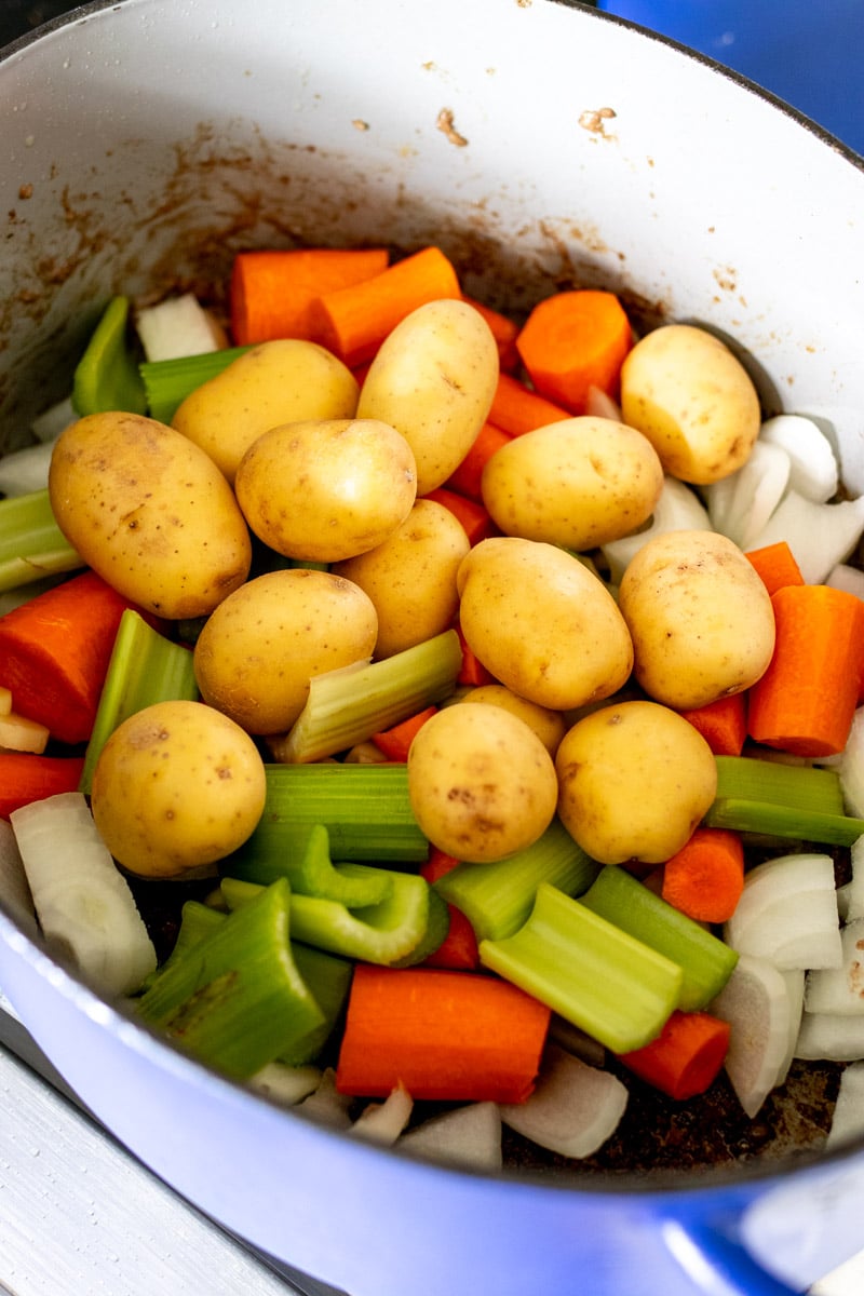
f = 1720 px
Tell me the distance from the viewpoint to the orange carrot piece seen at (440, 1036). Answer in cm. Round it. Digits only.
39
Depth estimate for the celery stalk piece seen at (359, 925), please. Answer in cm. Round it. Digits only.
39
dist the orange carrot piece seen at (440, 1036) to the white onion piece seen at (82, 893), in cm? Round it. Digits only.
9
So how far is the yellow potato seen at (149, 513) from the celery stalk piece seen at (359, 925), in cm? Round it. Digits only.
12
